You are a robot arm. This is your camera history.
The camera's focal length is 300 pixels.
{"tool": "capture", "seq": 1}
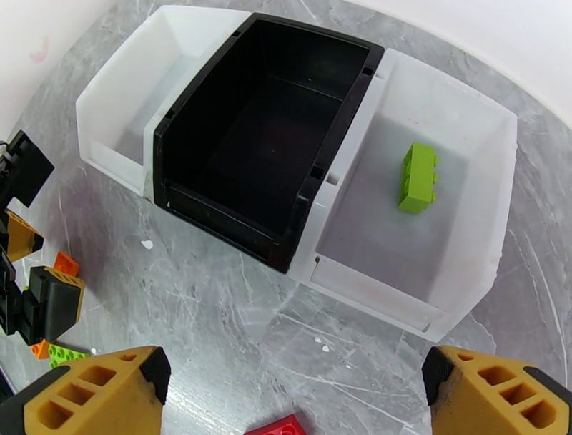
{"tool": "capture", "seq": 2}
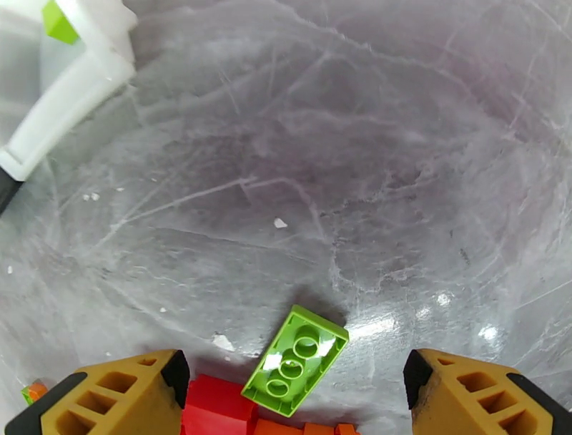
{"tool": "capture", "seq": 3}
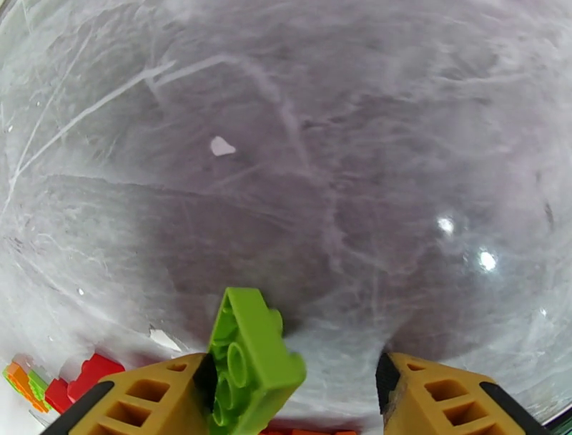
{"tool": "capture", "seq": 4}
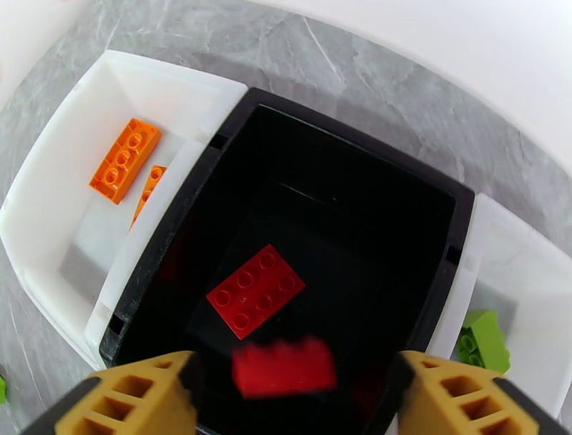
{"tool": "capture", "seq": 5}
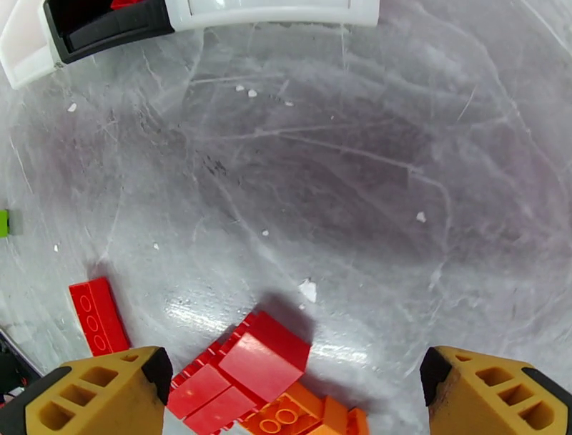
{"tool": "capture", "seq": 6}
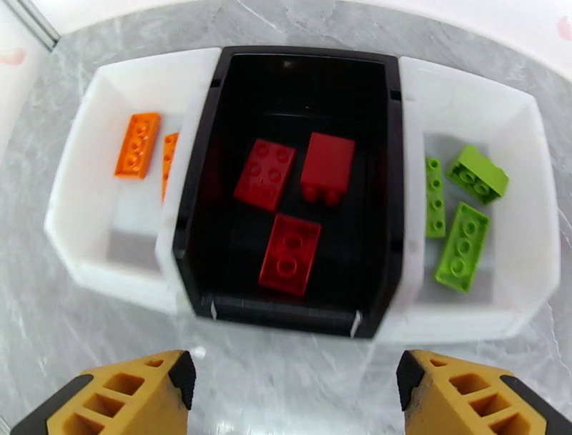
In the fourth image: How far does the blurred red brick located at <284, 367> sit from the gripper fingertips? 2.2 in.
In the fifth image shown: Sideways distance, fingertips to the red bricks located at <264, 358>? Approximately 0.7 in to the left.
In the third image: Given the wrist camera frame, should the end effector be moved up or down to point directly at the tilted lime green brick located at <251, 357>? That's a move up.
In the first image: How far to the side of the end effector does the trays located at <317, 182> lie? It's 0.4 in to the right.
